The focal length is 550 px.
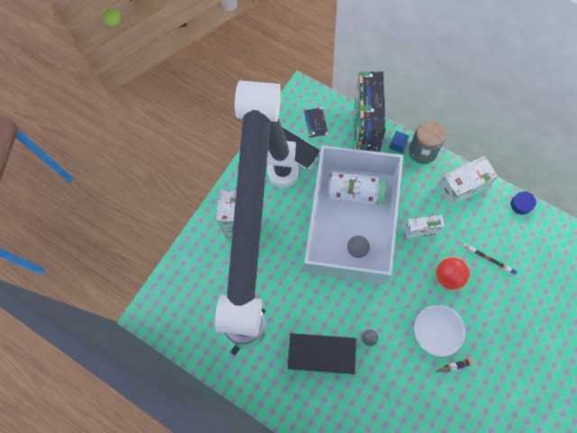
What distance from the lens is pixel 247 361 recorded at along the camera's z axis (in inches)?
51.81

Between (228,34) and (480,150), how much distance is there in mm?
1197

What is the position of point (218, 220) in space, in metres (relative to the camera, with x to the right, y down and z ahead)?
(-0.158, 0.009, 1.237)

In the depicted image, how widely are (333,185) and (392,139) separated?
0.706 feet

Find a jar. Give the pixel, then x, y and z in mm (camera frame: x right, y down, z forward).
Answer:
(356, 188), at (170, -71, 1363)

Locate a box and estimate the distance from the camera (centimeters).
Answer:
(322, 354), 128.3 centimeters

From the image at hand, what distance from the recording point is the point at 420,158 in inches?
55.78

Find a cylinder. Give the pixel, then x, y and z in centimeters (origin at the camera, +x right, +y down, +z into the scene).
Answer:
(523,203), at (59.2, -3.3, 137.8)

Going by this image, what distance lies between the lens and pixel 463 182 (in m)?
1.353

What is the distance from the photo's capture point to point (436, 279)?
133.3 centimetres

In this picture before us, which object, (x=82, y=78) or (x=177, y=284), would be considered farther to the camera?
(x=82, y=78)

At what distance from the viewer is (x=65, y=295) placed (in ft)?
6.731

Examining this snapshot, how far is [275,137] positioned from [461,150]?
1.035 meters

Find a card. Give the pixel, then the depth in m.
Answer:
[315,122], 1.502 m

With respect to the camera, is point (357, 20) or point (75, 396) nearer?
point (357, 20)

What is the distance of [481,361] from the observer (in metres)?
1.292

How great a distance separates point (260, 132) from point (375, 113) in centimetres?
48.1

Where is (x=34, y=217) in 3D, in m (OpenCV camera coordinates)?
(-1.000, 0.005, 2.153)

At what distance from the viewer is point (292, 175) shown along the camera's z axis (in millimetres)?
1420

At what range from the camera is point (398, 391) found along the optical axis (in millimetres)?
1280
